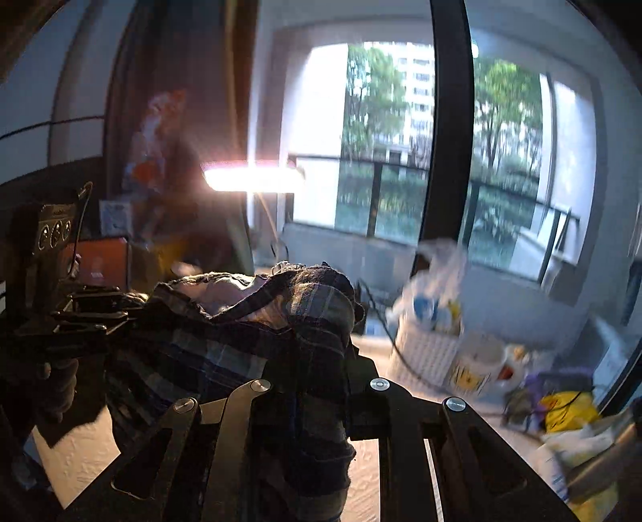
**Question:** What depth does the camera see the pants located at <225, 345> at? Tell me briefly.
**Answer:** It's roughly 5.3 inches from the lens.

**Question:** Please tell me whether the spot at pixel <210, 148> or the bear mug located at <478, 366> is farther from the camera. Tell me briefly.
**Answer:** It would be the spot at pixel <210, 148>.

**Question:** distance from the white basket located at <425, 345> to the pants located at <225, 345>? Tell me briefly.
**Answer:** The distance is about 11.2 inches.

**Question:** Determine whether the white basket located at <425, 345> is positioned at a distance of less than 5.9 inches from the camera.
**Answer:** no

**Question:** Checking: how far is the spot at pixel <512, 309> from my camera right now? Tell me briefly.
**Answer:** I'd say 58.2 inches.

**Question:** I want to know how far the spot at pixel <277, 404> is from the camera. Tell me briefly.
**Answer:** Roughly 3.0 inches from the viewpoint.

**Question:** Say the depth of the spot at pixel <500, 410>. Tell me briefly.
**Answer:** 10.8 inches, roughly.

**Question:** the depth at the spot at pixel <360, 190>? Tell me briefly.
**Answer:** Estimated at 75.4 inches.

